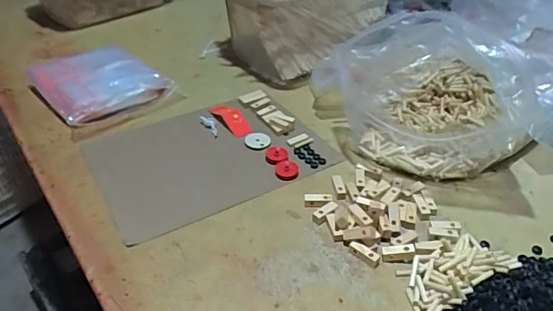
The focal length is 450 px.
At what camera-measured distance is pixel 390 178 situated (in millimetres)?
524

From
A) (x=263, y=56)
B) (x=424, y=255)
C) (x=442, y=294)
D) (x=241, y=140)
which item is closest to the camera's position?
(x=442, y=294)

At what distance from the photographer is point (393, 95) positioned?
2.070ft

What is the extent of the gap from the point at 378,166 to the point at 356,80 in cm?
16.9

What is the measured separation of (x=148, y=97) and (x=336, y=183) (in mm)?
297

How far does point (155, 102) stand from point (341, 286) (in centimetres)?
36.9

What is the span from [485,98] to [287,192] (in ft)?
1.097

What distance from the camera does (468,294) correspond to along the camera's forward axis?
39.1cm

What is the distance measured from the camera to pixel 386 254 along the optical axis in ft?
1.431

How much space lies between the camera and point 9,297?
1188 mm

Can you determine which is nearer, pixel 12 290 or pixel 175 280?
pixel 175 280

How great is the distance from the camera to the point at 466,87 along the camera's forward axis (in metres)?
0.653

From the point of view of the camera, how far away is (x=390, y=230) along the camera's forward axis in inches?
18.09

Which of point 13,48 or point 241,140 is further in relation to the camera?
point 13,48

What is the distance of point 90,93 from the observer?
625 millimetres

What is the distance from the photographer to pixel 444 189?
1.726 feet

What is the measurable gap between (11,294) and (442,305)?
119.5cm

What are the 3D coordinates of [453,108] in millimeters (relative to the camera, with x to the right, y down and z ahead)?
(257, -69, 649)

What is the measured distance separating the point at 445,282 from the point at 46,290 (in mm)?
1000

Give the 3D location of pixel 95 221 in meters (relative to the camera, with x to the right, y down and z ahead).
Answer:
(-0.188, 0.069, 0.466)

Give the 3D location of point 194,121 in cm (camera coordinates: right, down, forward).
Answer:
(-11.1, -4.7, 60.7)

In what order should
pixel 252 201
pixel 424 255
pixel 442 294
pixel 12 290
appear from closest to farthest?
1. pixel 442 294
2. pixel 424 255
3. pixel 252 201
4. pixel 12 290

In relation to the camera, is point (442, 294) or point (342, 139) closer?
point (442, 294)
